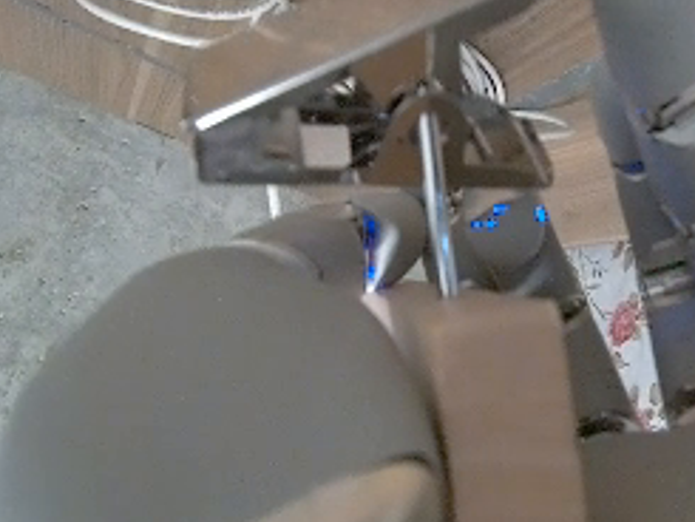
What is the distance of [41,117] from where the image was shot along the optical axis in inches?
32.08

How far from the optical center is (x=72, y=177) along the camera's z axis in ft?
2.69

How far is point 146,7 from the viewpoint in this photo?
54.1 centimetres

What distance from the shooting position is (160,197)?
2.800ft

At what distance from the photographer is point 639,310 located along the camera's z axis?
66.9cm

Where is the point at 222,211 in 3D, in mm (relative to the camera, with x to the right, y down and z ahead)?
(-156, -60, 879)

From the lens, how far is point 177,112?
0.76 meters

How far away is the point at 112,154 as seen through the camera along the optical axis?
32.98 inches

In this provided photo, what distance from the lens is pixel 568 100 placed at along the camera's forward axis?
0.45m

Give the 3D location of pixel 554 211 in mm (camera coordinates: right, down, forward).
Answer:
(230, -50, 668)

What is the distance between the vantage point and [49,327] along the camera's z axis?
803mm
